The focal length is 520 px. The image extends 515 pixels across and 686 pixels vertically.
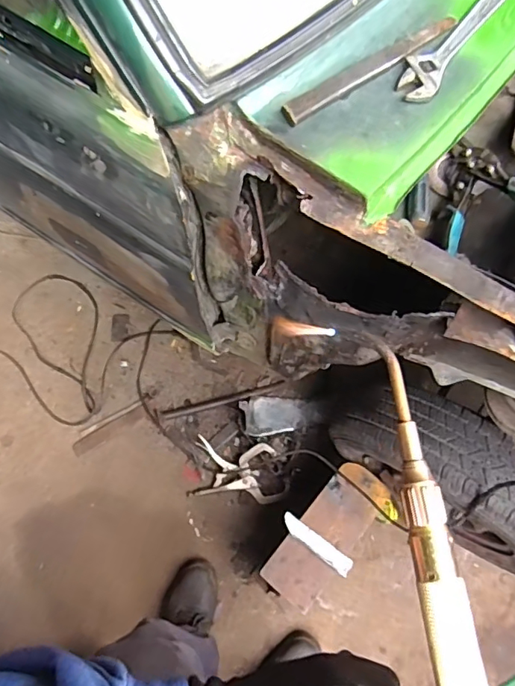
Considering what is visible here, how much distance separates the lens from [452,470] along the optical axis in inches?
33.70

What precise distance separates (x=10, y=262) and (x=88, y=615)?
1067 millimetres

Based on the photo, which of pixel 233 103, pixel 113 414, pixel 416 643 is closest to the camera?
pixel 233 103

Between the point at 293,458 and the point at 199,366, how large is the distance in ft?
1.253

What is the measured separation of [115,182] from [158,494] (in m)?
0.989

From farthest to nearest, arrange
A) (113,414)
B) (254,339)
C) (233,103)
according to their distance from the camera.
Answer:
(113,414), (254,339), (233,103)

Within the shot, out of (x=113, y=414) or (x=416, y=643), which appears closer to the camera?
(x=416, y=643)

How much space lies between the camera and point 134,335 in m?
1.567

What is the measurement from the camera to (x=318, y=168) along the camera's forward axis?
535 millimetres

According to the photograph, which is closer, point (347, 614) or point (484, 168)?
point (484, 168)

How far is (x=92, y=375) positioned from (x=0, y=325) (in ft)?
1.152

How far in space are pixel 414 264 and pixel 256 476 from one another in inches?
38.07

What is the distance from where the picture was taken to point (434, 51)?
22.00 inches

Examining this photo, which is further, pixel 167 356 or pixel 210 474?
pixel 167 356

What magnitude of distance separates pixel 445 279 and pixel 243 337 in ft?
1.570

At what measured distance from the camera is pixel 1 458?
141.6 centimetres

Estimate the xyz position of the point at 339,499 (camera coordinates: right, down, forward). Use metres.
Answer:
(0.184, 0.351, 1.158)

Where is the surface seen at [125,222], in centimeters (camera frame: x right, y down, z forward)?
(-16.6, -15.1, 64.6)

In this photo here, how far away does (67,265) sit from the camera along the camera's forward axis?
5.338 ft

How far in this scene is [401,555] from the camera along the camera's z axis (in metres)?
1.324

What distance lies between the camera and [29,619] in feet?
4.142

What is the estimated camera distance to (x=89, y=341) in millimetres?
1528

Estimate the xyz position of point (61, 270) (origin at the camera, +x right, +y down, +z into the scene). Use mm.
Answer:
(-617, -229, 1624)
